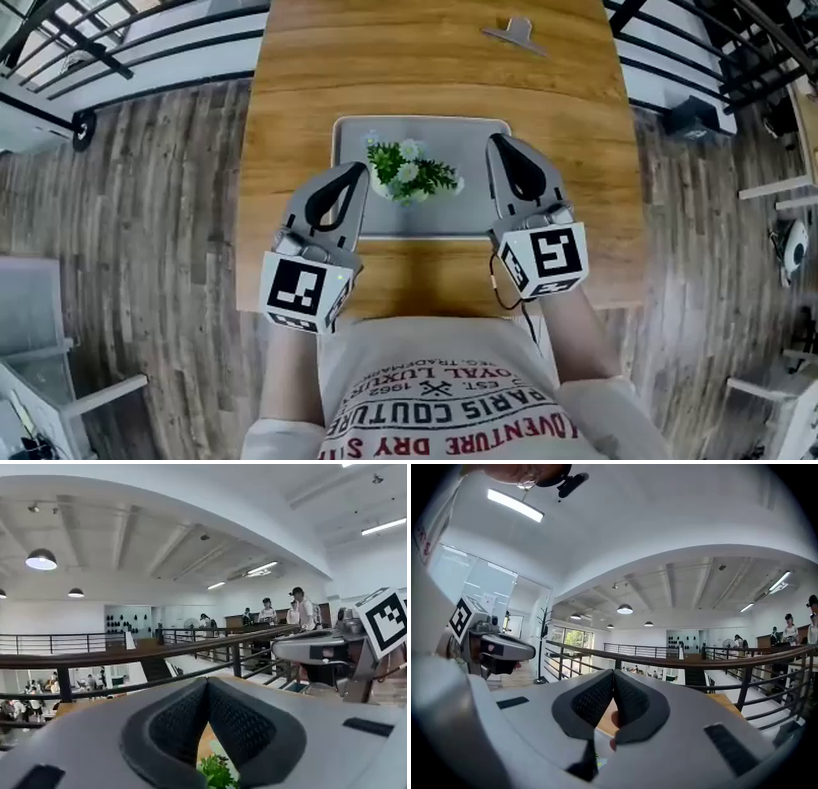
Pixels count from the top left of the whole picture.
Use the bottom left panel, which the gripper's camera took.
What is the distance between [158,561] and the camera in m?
5.060

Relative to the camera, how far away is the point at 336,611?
3.950 m

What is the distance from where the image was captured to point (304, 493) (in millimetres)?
1972

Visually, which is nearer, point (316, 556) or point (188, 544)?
point (316, 556)

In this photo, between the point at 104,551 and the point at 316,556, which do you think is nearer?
the point at 316,556

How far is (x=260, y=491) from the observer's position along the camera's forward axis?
5.652ft

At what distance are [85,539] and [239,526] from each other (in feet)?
14.683

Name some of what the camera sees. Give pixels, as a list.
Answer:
- hall (297, 610)
- flower (219, 786)

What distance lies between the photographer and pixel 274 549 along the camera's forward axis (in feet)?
6.282

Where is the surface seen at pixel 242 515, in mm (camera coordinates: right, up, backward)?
(432, 1222, -1401)

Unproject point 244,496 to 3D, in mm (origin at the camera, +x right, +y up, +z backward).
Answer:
(532, 1636, -1485)

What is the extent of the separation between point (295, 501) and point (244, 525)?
2.171 metres

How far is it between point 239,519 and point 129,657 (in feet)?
5.372

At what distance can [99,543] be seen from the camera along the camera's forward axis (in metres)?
3.687

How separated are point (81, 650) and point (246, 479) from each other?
23.286 ft

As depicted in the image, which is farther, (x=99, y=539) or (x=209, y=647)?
(x=99, y=539)

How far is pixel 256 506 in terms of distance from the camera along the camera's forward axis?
5.272 feet

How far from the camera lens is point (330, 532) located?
3104 millimetres
